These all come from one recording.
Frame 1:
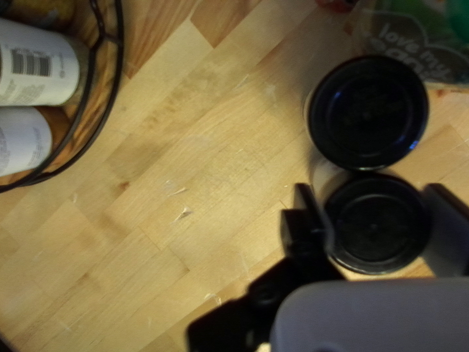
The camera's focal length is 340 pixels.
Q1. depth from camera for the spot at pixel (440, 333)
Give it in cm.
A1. 6.8 centimetres.

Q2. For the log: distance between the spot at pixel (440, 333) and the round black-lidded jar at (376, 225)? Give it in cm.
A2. 7.7 centimetres.

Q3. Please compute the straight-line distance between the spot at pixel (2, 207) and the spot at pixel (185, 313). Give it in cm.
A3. 18.5 centimetres.

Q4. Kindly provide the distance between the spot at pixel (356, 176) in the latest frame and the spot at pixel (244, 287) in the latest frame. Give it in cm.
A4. 16.3 centimetres.

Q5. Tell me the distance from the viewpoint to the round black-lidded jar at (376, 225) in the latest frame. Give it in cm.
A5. 14.3 centimetres.

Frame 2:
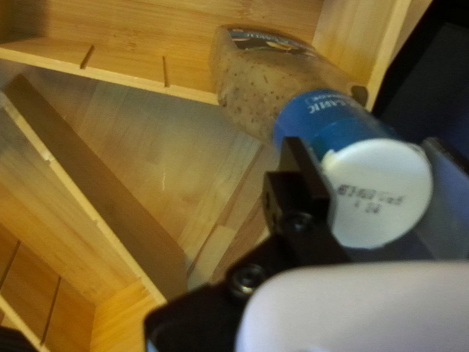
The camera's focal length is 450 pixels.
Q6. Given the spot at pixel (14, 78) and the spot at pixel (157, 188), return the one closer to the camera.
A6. The spot at pixel (14, 78).

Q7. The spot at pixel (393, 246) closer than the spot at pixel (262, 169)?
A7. No.

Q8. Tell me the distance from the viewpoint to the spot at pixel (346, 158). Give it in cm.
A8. 13.9 centimetres.

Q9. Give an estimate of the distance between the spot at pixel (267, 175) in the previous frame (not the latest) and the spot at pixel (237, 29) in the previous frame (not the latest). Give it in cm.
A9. 10.3 centimetres.

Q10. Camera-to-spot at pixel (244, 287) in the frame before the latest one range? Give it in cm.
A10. 27.4 centimetres.

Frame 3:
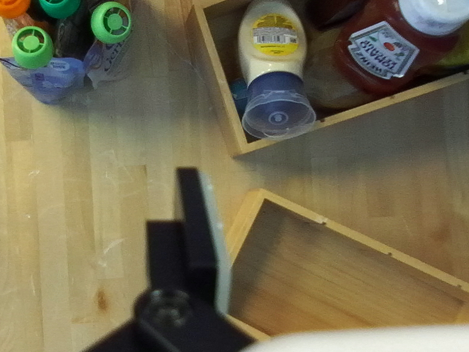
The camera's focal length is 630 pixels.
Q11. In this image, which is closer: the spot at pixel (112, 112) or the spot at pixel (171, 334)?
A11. The spot at pixel (171, 334).

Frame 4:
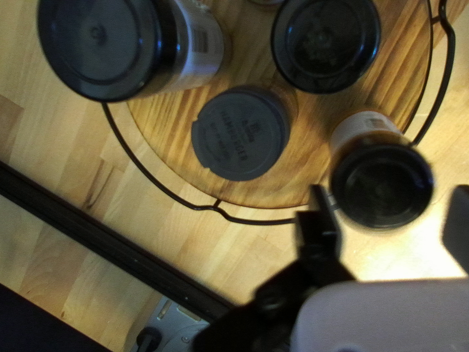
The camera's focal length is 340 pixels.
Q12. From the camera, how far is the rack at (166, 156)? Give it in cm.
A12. 29.2 centimetres.

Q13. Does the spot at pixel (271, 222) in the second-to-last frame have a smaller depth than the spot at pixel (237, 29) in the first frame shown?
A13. No.

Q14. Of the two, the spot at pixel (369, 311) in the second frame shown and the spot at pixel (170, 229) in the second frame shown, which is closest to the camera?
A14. The spot at pixel (369, 311) in the second frame shown.

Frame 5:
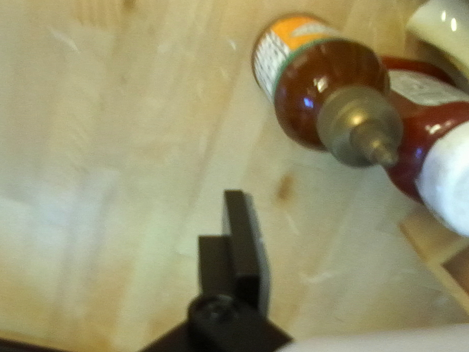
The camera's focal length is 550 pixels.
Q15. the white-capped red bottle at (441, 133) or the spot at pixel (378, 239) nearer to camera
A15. The white-capped red bottle at (441, 133).

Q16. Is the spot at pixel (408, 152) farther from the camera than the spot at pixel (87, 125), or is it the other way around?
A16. The spot at pixel (87, 125).

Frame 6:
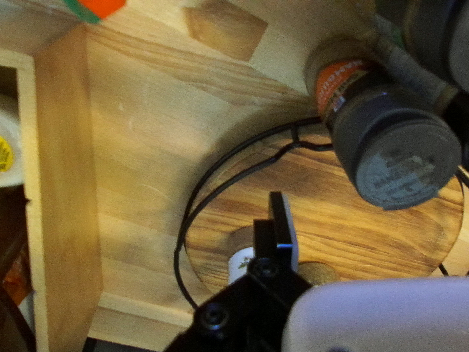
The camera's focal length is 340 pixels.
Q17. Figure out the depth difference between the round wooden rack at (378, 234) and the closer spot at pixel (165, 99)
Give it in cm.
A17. 4.2 centimetres.

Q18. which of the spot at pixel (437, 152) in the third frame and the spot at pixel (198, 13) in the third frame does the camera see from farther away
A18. The spot at pixel (437, 152) in the third frame.

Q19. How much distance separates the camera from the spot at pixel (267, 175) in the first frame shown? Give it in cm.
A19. 25.2 centimetres.

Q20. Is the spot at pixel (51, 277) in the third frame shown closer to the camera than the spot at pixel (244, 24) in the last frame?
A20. No.

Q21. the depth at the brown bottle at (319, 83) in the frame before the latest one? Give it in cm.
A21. 25.2 centimetres.

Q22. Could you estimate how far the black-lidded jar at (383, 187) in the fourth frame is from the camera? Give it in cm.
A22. 14.7 centimetres.

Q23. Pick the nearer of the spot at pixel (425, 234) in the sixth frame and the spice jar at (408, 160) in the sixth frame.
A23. The spice jar at (408, 160) in the sixth frame.

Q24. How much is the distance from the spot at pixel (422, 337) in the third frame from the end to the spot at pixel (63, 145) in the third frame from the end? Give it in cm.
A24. 34.8 centimetres.

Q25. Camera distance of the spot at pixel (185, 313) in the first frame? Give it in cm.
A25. 28.8 centimetres.

